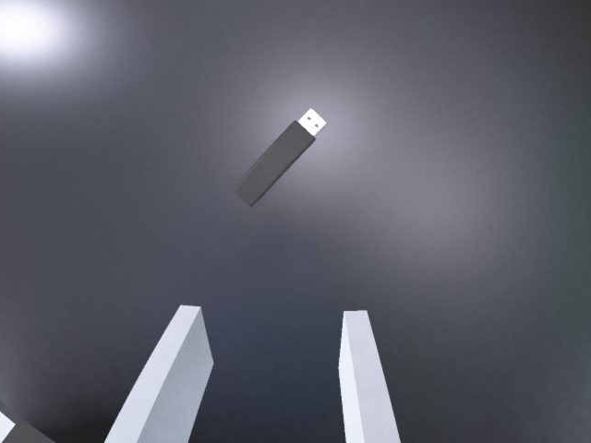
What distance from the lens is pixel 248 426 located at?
0.533 ft

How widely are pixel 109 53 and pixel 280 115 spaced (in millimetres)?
83

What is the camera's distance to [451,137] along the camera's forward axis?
4.07 inches

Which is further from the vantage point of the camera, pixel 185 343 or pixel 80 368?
pixel 80 368

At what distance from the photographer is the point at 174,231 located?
123 millimetres

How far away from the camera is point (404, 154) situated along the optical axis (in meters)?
0.107

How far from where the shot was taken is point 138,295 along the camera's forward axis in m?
0.136

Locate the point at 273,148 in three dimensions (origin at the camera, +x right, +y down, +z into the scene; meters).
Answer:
(-0.008, -0.026, 0.105)

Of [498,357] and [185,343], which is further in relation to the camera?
[498,357]

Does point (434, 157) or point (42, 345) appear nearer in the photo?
point (434, 157)

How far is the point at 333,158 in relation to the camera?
0.110 m

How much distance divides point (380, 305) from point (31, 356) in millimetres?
276

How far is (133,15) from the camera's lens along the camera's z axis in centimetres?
9.6

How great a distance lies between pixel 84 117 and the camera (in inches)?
4.35

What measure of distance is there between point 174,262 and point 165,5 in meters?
0.111

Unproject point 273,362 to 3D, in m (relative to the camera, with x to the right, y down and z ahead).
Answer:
(-0.011, 0.070, 0.142)

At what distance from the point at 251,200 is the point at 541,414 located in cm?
27.4
